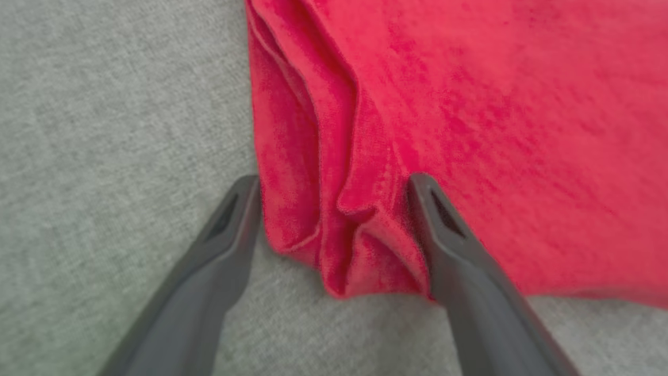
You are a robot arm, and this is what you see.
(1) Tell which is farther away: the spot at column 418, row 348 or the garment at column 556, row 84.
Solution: garment at column 556, row 84
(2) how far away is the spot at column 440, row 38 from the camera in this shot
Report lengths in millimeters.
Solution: 124
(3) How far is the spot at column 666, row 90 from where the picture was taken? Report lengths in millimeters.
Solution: 125
